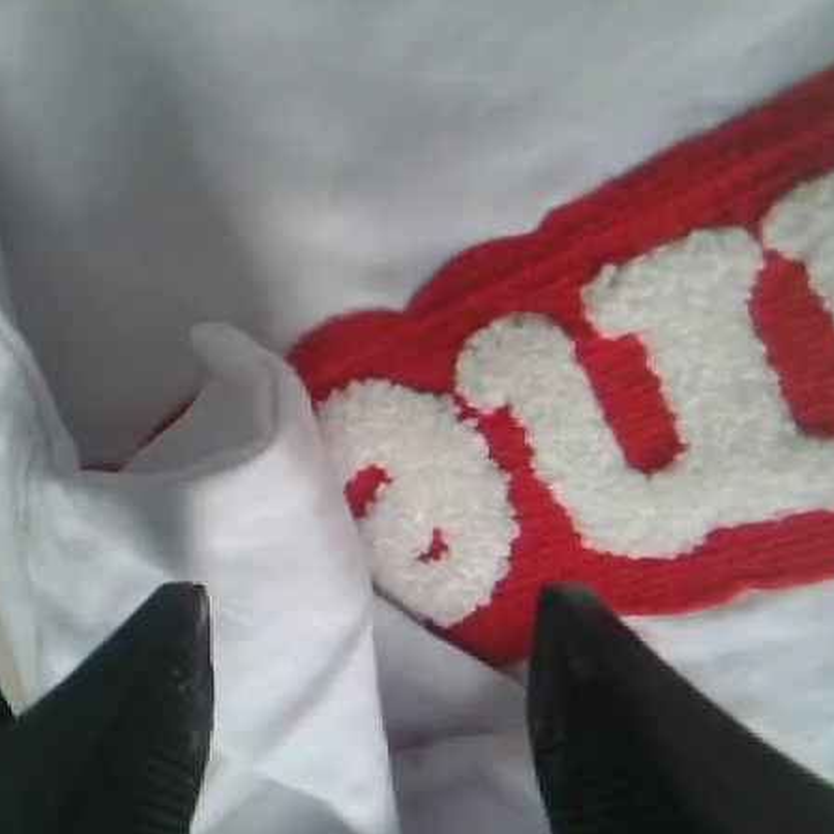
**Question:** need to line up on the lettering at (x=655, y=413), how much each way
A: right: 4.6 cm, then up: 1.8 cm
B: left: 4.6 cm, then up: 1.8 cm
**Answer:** A

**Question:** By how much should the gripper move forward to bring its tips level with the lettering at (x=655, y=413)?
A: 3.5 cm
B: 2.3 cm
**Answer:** A

